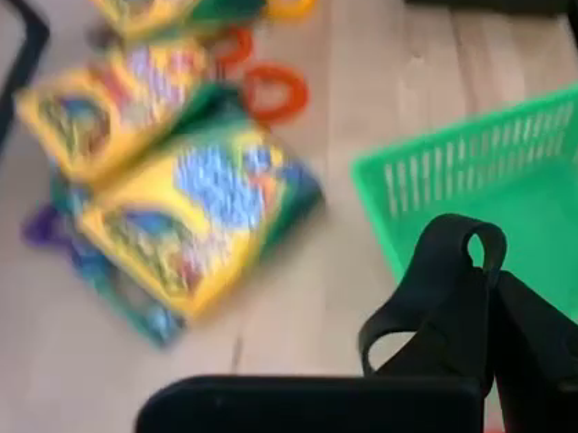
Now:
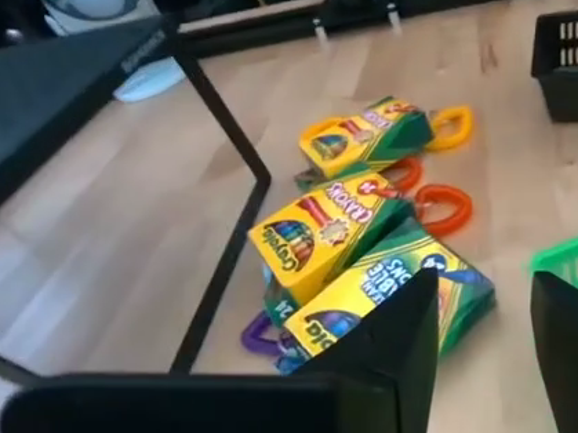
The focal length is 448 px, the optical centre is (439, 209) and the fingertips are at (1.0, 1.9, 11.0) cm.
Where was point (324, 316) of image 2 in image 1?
[129, 217]
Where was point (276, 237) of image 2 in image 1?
[61, 119]
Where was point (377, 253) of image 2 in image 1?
[191, 144]
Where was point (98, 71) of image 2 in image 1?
out of view
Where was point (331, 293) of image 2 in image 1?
[137, 190]
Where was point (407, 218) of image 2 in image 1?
[227, 106]
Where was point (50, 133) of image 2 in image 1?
out of view
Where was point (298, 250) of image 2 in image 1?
[91, 135]
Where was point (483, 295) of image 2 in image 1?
[307, 196]
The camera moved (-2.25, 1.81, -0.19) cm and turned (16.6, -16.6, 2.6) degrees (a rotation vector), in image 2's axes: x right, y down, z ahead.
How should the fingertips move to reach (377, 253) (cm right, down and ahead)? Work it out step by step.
Same point in image 1: (191, 144)
Lens distortion: small
Without the rotation = (191, 144) rotated by (-16.6, 16.6, -2.6) degrees = (341, 283)
Disparity in x = 341 - 377 = -36 px
Pixels from centre = 341 - 439 = -98 px
Depth = (focal length * move right - pixels from centre * move ahead) / disparity = (448 * (-2.25) - (-98) * (-0.19)) / (-36) = (-1008 - 18.62) / (-36) = -1026.62 / (-36) = 28.5 cm
Right of the camera = (x - centre x) * depth / focal length = (377 - 439) * 28.5 / 448 = -3.9 cm
Down from the camera = (y - centre y) * depth / focal length = (253 - 209) * 28.5 / 448 = 2.8 cm
From the fingertips = (right, down, depth) - fingertips = (-3.9, 2.8, 28.5) - (1.0, 1.9, 11.0) = (-4.9, 0.9, 17.5) cm
Between the fingers? no
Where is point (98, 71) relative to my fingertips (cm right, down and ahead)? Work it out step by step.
Same point in image 1: out of view, so can't triangulate
Estimated depth ~ 25.1 cm
Right of the camera ~ -19.4 cm
Down from the camera ~ -7.9 cm
From the fingertips = (right, down, depth) - fingertips = (-19.4, -7.9, 25.1) - (1.0, 1.9, 11.0) = (-20.4, -9.8, 14.1) cm
Between the fingers? no
